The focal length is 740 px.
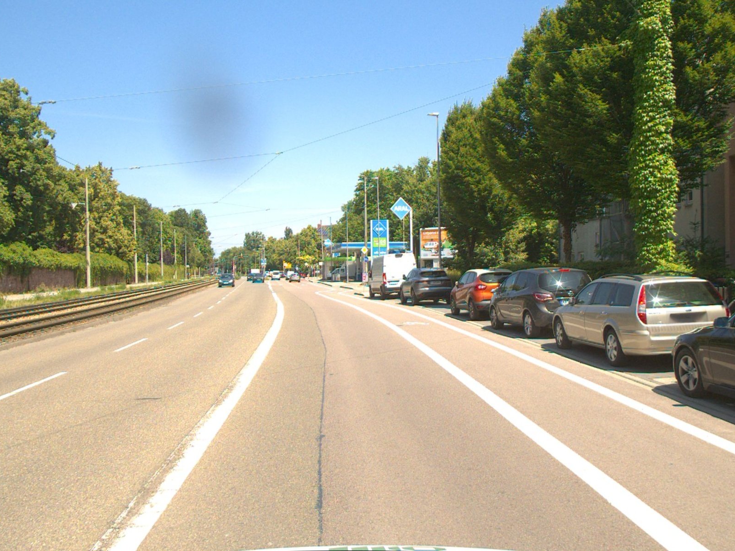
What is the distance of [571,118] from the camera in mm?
21463

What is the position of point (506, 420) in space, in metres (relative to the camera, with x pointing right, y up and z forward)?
(1.51, -1.51, 8.13)

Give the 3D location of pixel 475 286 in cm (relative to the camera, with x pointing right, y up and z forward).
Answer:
(346, -35, 2383)

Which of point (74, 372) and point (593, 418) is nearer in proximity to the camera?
point (593, 418)

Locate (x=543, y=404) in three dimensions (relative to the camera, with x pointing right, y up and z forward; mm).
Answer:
(2125, -1486, 9039)

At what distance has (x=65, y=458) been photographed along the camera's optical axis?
6089mm

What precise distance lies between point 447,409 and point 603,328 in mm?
5708

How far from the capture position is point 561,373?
12.0 m

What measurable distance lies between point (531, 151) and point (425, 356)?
15406 millimetres

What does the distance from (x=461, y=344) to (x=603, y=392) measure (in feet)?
20.7

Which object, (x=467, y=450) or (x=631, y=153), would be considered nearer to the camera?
(x=467, y=450)

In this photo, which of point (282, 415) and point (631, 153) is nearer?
point (282, 415)

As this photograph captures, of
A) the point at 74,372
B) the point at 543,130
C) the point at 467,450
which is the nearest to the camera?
the point at 467,450

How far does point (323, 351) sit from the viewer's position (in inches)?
565

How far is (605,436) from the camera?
7.33m

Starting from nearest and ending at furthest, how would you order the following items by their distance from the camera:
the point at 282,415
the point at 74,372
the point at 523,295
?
the point at 282,415, the point at 74,372, the point at 523,295

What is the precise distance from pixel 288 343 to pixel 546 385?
652 cm

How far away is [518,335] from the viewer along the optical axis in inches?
742

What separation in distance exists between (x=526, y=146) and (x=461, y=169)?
9700 millimetres

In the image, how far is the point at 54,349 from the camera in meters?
15.5

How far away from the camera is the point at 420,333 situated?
1924cm

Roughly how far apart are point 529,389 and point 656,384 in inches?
84.6

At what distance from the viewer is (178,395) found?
360 inches
